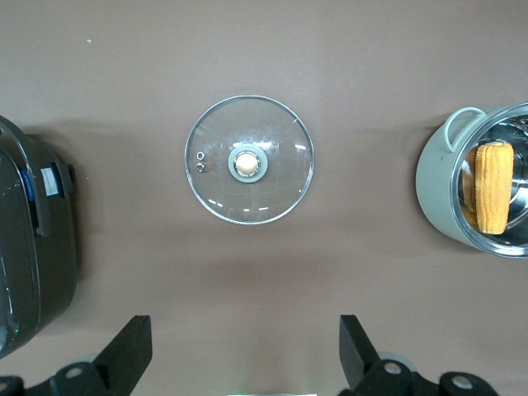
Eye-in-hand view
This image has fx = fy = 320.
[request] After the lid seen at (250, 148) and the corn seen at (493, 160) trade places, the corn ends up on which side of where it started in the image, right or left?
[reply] Left
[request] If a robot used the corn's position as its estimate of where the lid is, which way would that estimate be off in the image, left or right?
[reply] Right
